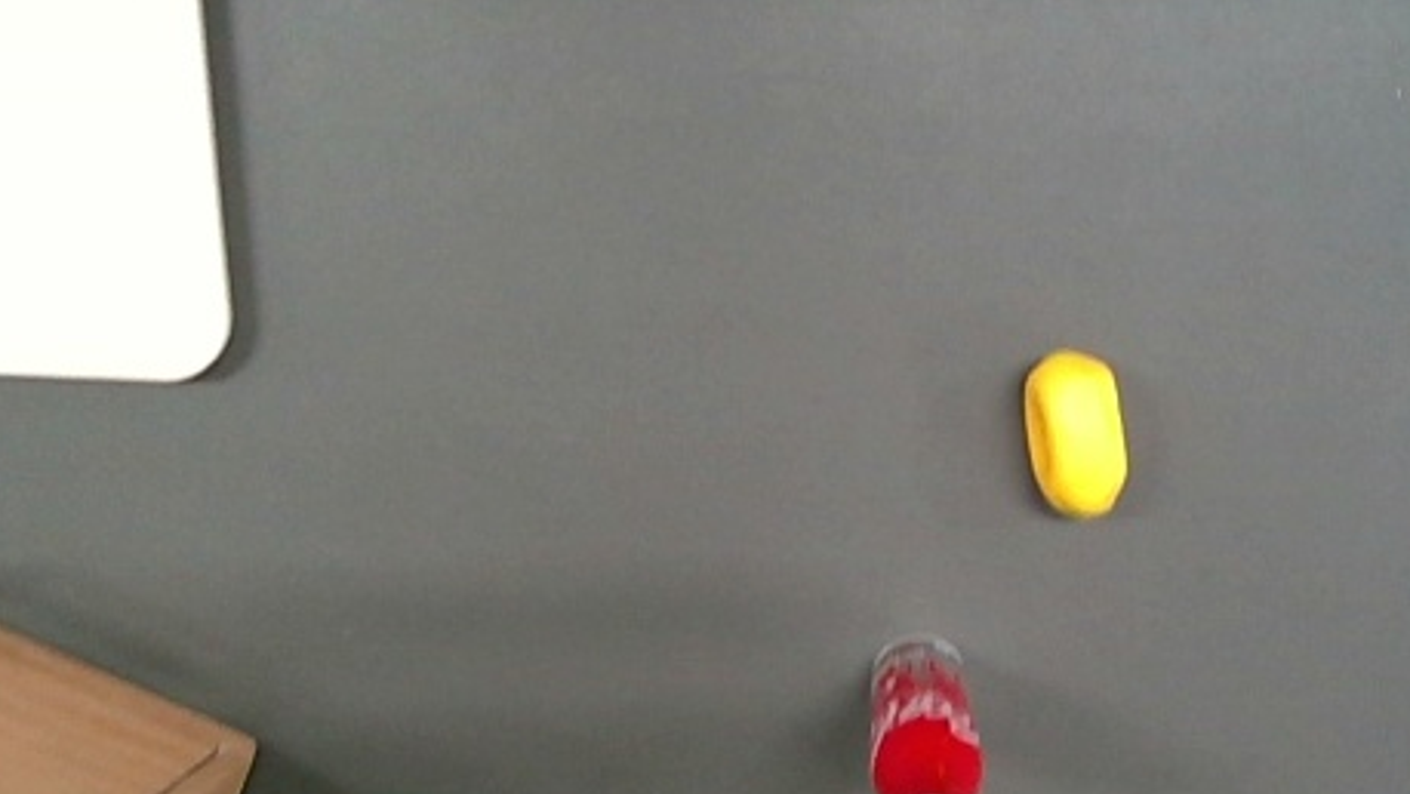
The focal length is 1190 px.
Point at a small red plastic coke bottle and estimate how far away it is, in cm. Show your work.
Position in the image: (925, 764)
Edges: (872, 761), (983, 761)
Size in the image = 983 - 872 = 111 px
Real size ≈ 4.9 cm
Depth = focal length × real size / size in the image = 1190 × 4.9 / 111 = 52.5 cm
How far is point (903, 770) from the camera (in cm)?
51.1
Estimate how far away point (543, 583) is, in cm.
63.4
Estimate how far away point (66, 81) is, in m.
0.566
